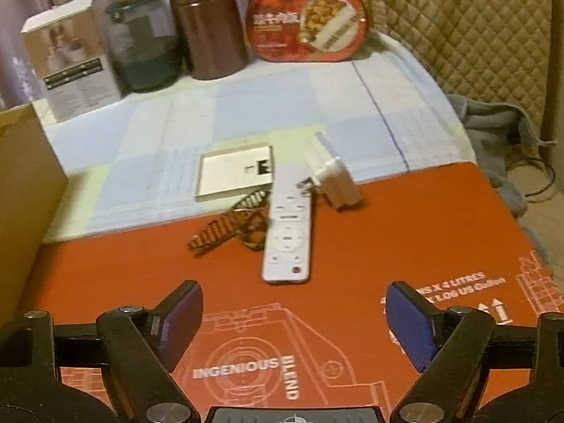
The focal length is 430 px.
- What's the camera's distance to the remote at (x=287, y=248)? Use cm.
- 38.1 cm
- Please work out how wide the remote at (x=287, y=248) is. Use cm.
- 4.1 cm
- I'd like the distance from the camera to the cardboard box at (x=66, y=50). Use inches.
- 24.3 in
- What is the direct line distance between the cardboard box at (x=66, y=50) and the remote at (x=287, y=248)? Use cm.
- 52.0 cm
